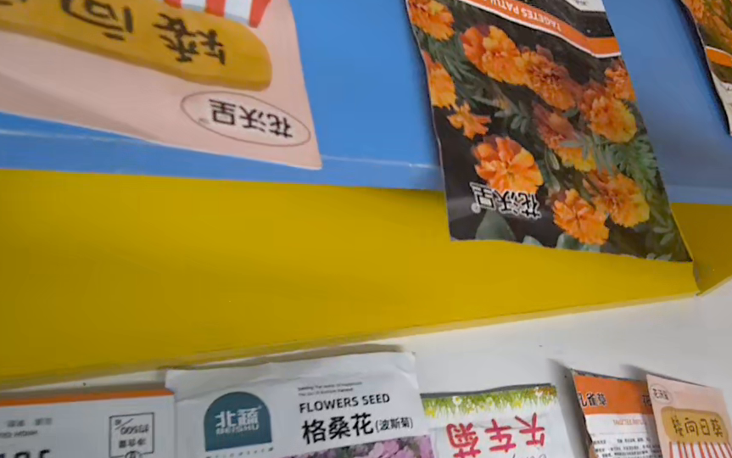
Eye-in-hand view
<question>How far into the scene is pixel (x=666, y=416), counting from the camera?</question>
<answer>Roughly 0.336 m.</answer>
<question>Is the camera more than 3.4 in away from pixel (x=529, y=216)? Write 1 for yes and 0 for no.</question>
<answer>1</answer>
